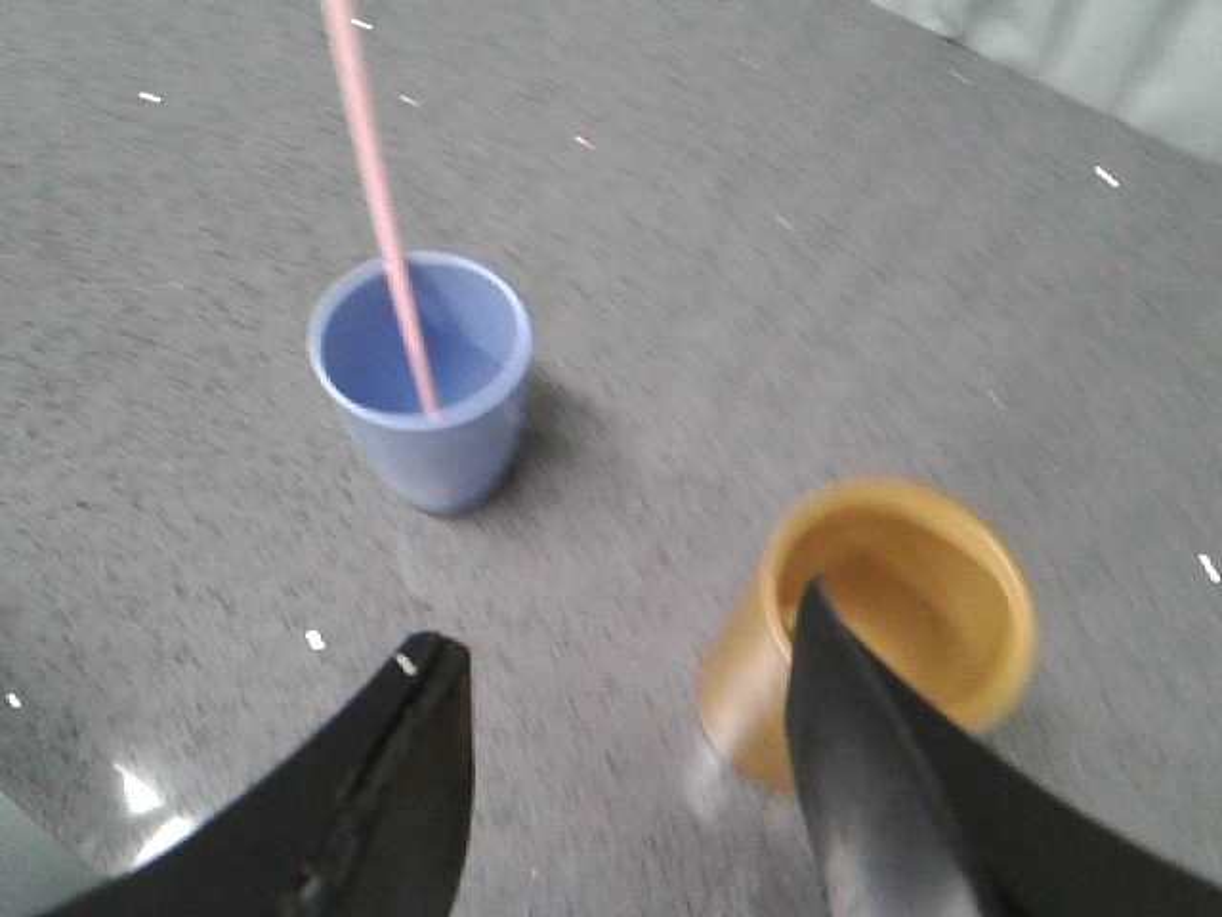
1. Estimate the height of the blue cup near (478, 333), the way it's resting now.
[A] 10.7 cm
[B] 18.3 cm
[A] 10.7 cm
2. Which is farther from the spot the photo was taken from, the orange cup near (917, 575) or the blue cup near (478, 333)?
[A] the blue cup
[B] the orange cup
[A] the blue cup
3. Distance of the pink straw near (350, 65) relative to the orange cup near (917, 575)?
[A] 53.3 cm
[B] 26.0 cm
[B] 26.0 cm
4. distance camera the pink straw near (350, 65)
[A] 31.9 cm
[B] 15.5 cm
[A] 31.9 cm
